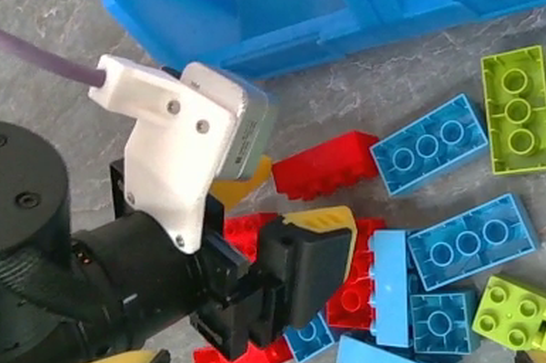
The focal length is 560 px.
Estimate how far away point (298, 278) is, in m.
0.262
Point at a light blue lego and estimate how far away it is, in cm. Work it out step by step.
Pixel: (448, 136)
Opposite edges: (379, 171), (480, 120)
Apparent size = √((480 - 379)² + (171 - 120)²) = 113 px
Real size ≈ 6.5 cm
Depth = focal length · real size / apparent size = 560 · 6.5 / 113 = 32.2 cm
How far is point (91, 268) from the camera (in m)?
0.227
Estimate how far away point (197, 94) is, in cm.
22.4
